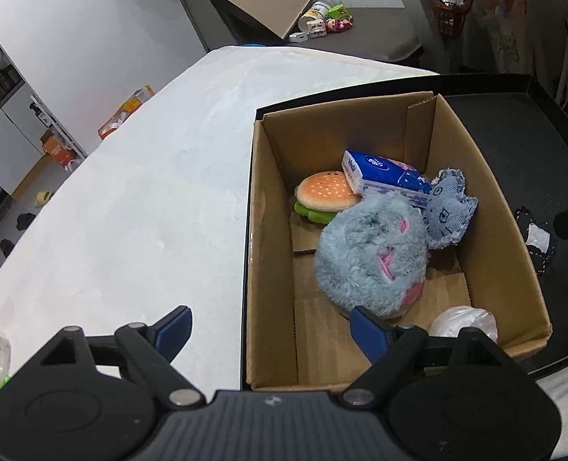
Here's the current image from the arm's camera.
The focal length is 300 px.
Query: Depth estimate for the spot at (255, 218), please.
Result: Approx. 0.174m.
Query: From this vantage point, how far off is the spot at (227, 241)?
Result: Approx. 0.295m.
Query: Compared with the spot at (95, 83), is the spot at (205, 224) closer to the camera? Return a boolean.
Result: True
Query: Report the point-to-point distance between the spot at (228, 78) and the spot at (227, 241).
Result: Approx. 0.390m.
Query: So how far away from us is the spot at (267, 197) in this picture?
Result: Approx. 0.202m.
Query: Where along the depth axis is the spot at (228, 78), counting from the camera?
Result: Approx. 0.524m.
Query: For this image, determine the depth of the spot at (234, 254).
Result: Approx. 0.283m.
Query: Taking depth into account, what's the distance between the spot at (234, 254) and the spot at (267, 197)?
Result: Approx. 0.099m.
